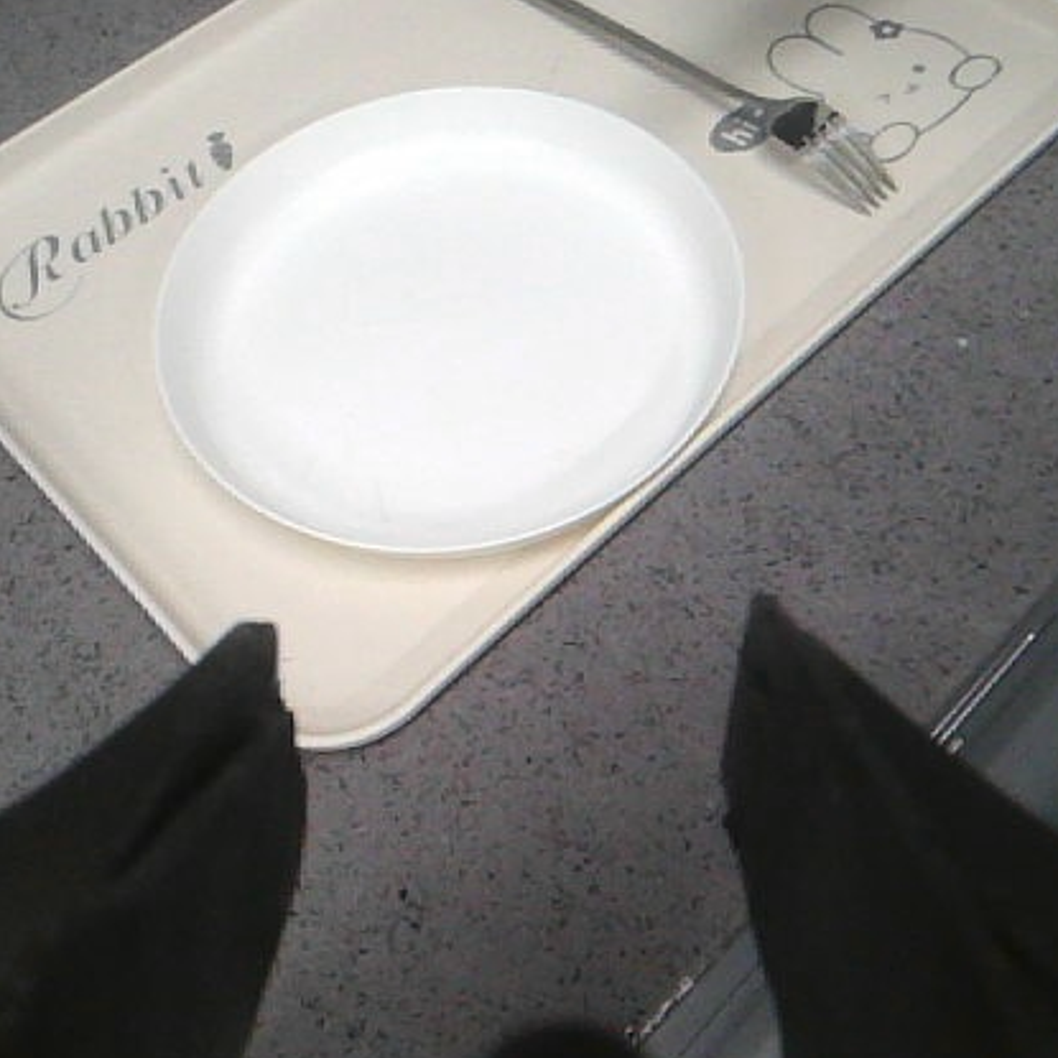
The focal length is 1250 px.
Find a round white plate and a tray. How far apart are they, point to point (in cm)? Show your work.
Round white plate: pixel (452, 314), depth ~ 40.5 cm
Tray: pixel (21, 271), depth ~ 43.2 cm
Difference in the image plane ~ 15.1 cm
Depth difference = 43.2 - 40.5 = 2.7 cm
Total distance = sqrt(difference in the image plane**2 + depth difference**2) = sqrt(15.1**2 + 2.7**2) = 15.3 cm
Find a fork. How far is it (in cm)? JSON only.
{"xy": [804, 123], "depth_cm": 43.3}
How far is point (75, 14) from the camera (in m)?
0.512
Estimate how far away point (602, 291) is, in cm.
40.4
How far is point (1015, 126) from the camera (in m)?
0.435
